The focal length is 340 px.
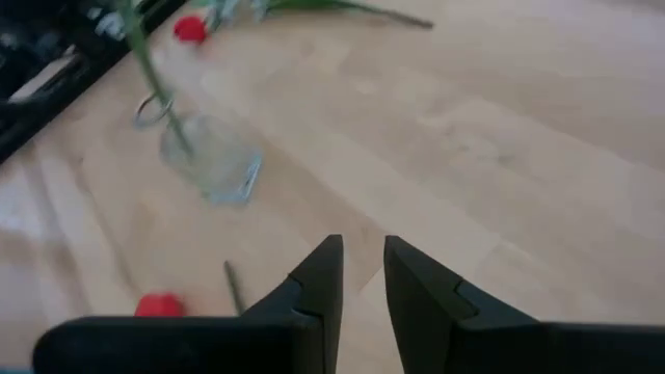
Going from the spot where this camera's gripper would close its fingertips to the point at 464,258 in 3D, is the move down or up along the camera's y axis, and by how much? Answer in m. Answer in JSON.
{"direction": "down", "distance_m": 0.029}

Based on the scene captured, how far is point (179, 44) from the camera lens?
1.649 feet

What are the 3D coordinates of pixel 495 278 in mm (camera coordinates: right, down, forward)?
(104, 58, 216)

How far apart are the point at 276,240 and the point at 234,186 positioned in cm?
8.1

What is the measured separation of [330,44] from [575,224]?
30.0 centimetres

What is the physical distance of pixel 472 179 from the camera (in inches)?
9.94

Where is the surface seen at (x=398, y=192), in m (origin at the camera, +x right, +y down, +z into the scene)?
(0.051, 0.003, 0.267)

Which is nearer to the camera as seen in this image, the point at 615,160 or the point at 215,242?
the point at 615,160

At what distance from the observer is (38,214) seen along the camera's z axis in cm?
41.9

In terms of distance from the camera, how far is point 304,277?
0.07 meters

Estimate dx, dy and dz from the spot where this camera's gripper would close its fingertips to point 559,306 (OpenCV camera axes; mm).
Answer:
(124, 52, 88)

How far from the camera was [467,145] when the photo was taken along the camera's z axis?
26.7 cm

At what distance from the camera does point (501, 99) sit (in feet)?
0.91

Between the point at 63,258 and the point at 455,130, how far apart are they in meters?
0.43

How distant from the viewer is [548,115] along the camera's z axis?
0.838 feet

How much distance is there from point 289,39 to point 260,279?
296 millimetres

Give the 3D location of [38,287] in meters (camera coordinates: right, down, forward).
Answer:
(-0.316, 0.105, 0.356)

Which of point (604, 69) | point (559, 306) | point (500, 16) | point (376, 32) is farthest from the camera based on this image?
point (376, 32)

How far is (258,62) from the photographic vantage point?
1.355 feet

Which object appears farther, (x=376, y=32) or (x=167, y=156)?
(x=376, y=32)

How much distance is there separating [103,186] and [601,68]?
51.6 cm

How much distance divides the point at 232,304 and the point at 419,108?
0.23 metres

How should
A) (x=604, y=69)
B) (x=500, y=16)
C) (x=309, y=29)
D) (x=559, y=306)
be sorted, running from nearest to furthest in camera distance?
(x=559, y=306)
(x=604, y=69)
(x=500, y=16)
(x=309, y=29)

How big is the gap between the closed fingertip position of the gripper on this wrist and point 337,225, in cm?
16.4

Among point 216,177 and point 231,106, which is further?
point 231,106

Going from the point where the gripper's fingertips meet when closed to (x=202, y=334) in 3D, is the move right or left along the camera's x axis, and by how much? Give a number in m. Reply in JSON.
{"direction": "left", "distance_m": 0.024}

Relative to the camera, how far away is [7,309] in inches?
14.03
